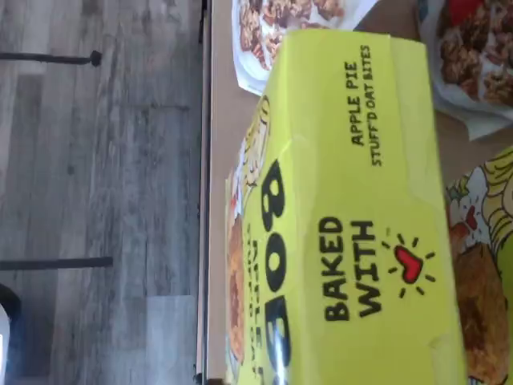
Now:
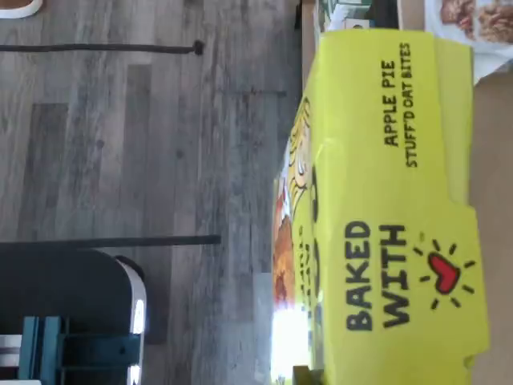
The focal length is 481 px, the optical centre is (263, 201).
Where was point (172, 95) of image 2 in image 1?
[65, 108]
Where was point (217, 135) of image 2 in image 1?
[113, 151]
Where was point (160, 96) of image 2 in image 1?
[52, 108]
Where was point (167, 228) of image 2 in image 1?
[54, 250]
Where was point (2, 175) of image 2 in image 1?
out of view
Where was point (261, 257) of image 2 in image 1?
[157, 279]
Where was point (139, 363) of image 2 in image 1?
out of view
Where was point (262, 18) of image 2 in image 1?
[165, 30]
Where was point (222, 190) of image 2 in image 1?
[116, 208]
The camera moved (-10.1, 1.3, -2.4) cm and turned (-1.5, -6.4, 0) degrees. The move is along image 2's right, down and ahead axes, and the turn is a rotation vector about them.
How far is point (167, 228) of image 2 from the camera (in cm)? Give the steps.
In image 1: (54, 250)
Lens distortion: small
With the camera's turn undone = (54, 250) rotated by (1.5, 6.4, 0) degrees = (116, 236)
Disparity in x = 116 - 167 = -51 px
Pixels from centre = 116 - 263 = -147 px
Depth = (focal length * move right - pixels from centre * move ahead) / disparity = (481 * (-10.1) - (-147) * (-2.4)) / (-51) = (-4858.1 - 352.8) / (-51) = -5210.9 / (-51) = 102.2 cm
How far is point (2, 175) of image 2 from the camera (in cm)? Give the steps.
In image 1: out of view, so can't triangulate
Depth by eye ~ 106.2 cm
